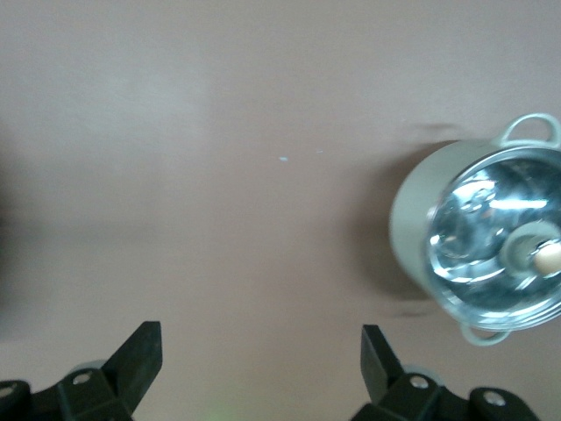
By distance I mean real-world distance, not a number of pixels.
Determine the distance from pixel (357, 59) to pixel (349, 161). 148mm
distance from camera to pixel (47, 161)? 513mm
From this vantage point, how far off is pixel (354, 148)? 520mm
In this photo, does pixel (268, 217) lie less than 1000mm from the point the shot was taken from? True or false? true
Can you tell how far pixel (248, 69) is from the camera? 490mm
Report the depth value at pixel (357, 59). 490mm
How far does pixel (349, 161) lie from the point of view of this shot? 524mm
Work out how far pixel (308, 194) is from the camera's viewpoint. 534mm
